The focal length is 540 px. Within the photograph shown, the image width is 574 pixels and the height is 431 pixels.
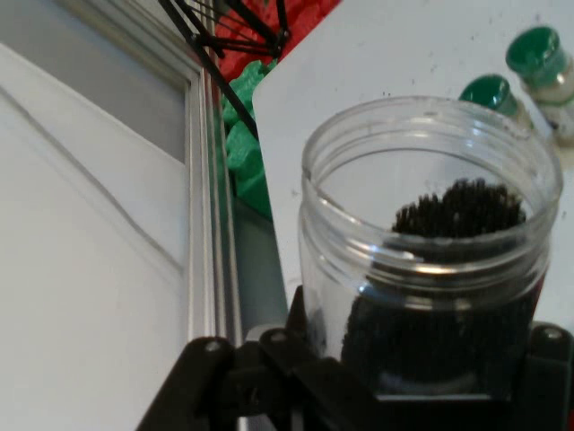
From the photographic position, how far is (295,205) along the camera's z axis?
0.660 metres

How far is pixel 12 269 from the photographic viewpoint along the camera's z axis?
59.5 cm

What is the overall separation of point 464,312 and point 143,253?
27.02 inches

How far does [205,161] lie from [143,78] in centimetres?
26.2

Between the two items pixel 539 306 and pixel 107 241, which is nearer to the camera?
pixel 539 306

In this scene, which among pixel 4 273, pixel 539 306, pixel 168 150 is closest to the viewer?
pixel 539 306

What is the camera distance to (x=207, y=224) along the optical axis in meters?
0.804

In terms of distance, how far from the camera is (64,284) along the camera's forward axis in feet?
2.092

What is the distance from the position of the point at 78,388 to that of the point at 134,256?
0.714 ft

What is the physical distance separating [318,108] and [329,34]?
146mm

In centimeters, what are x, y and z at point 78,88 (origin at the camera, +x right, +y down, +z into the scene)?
(-33.5, -20.4, 87.8)

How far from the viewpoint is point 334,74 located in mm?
743

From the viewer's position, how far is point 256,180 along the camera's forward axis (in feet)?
3.043

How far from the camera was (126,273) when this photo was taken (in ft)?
2.368

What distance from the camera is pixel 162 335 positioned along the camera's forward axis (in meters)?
0.707

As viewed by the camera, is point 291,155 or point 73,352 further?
point 291,155

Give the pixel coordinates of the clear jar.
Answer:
[430, 243]

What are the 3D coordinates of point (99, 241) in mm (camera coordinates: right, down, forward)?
(-248, 34, 718)
